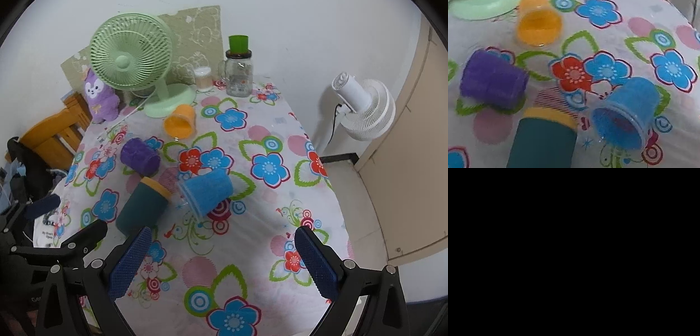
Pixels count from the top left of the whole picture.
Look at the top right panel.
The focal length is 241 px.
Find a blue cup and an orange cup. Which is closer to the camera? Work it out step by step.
Blue cup: pixel (625, 113), depth ≈ 23.1 cm
Orange cup: pixel (539, 21), depth ≈ 35.6 cm
Compare the depths: 23.1 < 35.6
Closer to the camera: blue cup
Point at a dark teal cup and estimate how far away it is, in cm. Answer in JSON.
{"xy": [539, 160], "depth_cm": 23.6}
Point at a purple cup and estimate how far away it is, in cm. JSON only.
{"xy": [494, 78], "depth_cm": 28.6}
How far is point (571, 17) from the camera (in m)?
0.416
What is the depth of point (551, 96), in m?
0.333
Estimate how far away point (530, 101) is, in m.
0.331
